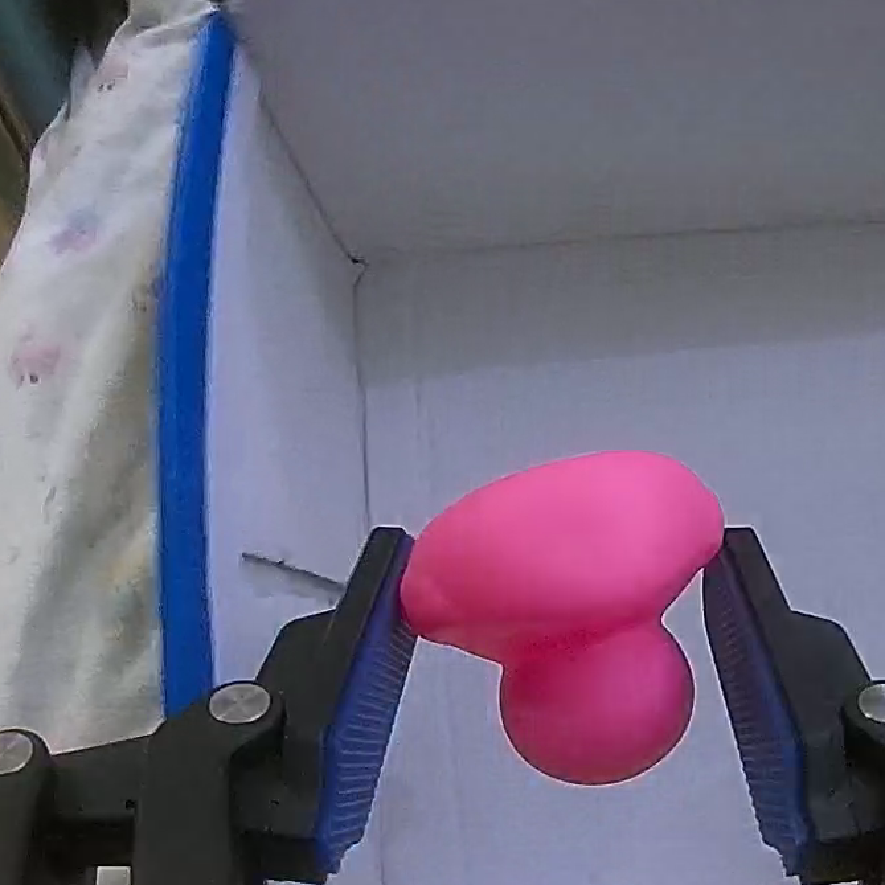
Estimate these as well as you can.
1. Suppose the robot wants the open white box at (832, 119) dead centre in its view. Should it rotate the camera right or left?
right
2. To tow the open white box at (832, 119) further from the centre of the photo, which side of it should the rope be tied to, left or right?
right
